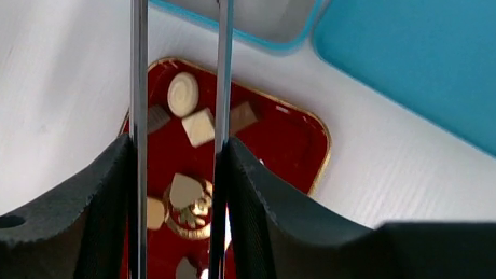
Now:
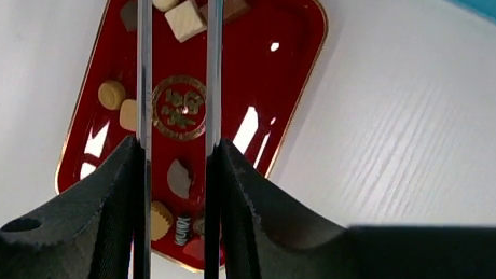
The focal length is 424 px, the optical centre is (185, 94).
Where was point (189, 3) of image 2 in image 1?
[204, 113]
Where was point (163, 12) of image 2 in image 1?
[180, 118]
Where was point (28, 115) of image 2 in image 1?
hidden
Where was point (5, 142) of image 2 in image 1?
hidden
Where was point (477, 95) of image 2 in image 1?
[467, 216]
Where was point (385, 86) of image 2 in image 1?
[382, 201]
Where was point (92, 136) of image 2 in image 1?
hidden
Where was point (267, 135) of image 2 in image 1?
hidden
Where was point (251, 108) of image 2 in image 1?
hidden
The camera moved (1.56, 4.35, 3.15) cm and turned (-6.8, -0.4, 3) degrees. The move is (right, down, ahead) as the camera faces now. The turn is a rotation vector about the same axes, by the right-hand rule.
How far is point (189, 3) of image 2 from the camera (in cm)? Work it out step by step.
Match in image 1: (204, 113)
Lens distortion: small
With the camera's turn undone = (204, 113) rotated by (6.8, 0.4, -3) degrees = (207, 62)
Parallax in y = 62 - 3 = 59 px
Pixels from centre = 62 - 94 = -32 px
Depth = (focal length * move down - pixels from centre * move ahead) / parallax = (424 * 4.35 - (-32) * 3.15) / 59 = (1844.4 - (-100.8)) / 59 = 1945.2 / 59 = 33.0 cm
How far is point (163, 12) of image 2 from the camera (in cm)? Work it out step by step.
Match in image 1: (180, 118)
Lens distortion: small
With the camera's turn undone = (180, 118) rotated by (6.8, 0.4, -3) degrees = (183, 68)
Parallax in y = 68 - 12 = 56 px
Pixels from centre = 68 - 94 = -26 px
Depth = (focal length * move down - pixels from centre * move ahead) / parallax = (424 * 4.35 - (-26) * 3.15) / 56 = (1844.4 - (-81.9)) / 56 = 1926.3 / 56 = 34.4 cm
